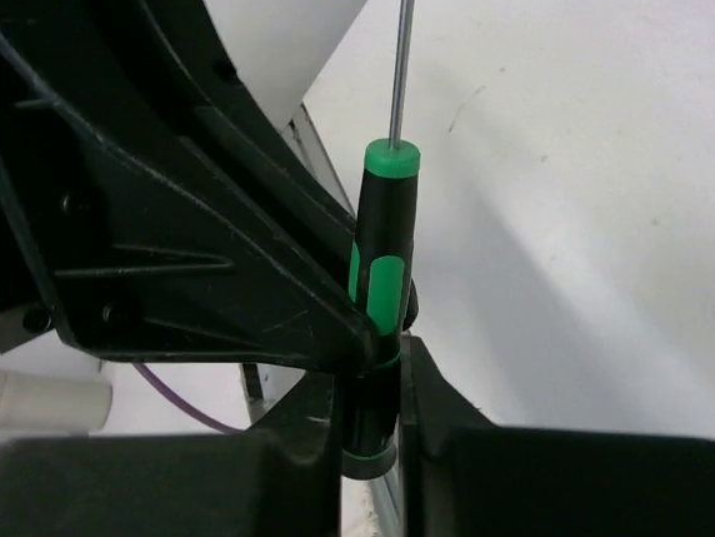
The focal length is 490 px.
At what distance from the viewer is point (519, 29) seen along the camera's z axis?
35.1 cm

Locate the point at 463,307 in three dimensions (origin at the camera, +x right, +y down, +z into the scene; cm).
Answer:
(6.9, 2.5, 31.9)

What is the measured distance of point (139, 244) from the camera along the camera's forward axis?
0.397ft

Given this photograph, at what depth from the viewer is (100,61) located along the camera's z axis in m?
0.105

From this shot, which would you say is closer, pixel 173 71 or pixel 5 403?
pixel 173 71

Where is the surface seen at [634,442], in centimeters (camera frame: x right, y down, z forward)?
(1.9, 1.2, 3.3)

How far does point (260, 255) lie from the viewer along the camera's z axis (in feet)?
0.346

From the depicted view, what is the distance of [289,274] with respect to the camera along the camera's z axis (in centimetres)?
10.5

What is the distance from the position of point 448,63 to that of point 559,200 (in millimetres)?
180

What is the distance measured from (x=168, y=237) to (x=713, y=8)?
0.962ft

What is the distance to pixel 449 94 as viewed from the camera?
0.389 m

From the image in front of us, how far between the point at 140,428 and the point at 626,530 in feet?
2.514

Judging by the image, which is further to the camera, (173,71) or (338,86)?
(338,86)

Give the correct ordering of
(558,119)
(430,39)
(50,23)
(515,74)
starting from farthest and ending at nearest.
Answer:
(430,39), (515,74), (558,119), (50,23)

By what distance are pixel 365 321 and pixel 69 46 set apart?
8.3cm

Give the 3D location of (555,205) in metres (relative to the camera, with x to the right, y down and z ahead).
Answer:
(0.117, -0.037, 0.286)

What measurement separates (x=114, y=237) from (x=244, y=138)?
0.133 ft

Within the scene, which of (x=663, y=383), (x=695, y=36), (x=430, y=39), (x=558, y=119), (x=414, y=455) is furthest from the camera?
(x=430, y=39)

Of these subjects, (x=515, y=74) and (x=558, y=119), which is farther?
(x=515, y=74)

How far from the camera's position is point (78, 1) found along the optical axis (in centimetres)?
10.4

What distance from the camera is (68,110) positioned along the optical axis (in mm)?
102

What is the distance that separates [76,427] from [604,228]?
31.74 inches

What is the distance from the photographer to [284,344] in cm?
11.6
